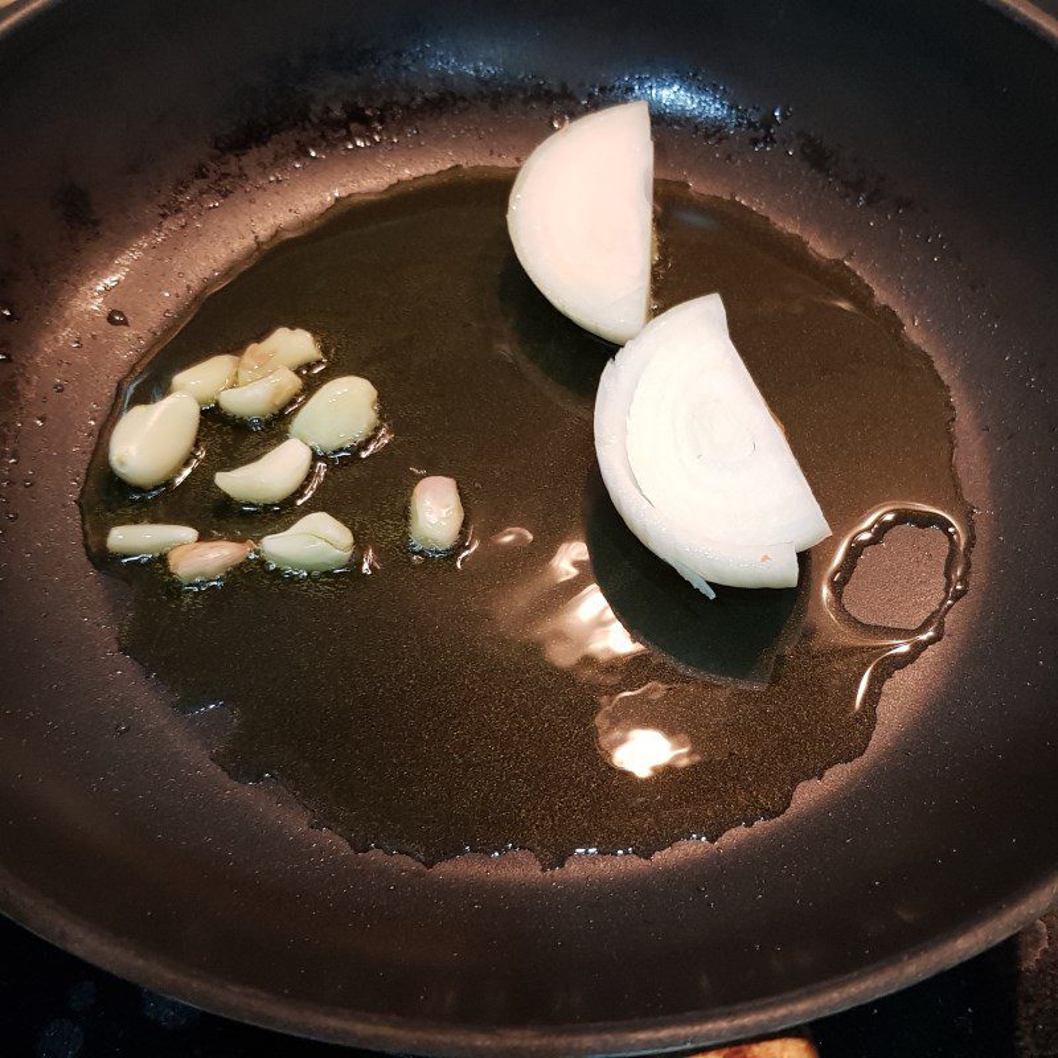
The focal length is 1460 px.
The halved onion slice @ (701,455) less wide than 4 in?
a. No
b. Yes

b

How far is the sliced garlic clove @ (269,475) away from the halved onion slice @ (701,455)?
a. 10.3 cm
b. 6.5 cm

a

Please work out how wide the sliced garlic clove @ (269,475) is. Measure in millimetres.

11 mm

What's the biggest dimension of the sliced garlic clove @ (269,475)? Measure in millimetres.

22 mm

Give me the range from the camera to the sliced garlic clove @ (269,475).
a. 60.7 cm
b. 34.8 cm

b

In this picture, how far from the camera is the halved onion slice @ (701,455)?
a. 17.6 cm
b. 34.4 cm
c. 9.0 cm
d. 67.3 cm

b

